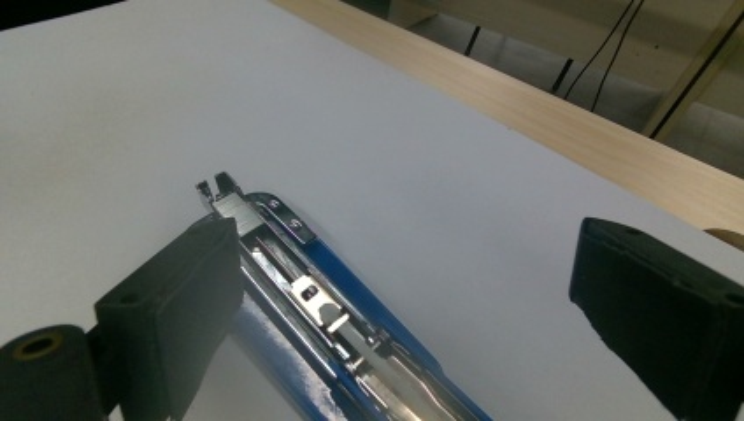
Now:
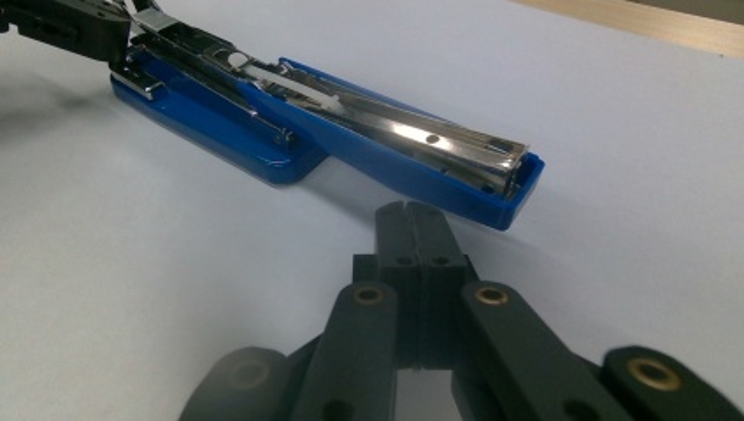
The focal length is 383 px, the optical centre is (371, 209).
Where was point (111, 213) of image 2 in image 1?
out of view
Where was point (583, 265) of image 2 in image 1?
out of view
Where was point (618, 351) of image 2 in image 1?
on the gripper
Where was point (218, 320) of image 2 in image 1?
out of view
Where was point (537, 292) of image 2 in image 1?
out of view
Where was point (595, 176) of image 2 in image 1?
out of view
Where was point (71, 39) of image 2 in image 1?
moved
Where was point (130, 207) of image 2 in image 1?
out of view
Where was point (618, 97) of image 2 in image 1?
out of view
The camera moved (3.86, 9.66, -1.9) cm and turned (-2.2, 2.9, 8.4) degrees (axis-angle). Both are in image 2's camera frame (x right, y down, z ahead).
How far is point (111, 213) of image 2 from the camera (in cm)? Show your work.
Same point in image 1: out of view, so can't triangulate
Estimated depth ≈ 15.1 cm
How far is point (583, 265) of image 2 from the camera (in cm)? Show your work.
Same point in image 1: out of view, so can't triangulate
Estimated depth ≈ 12.9 cm
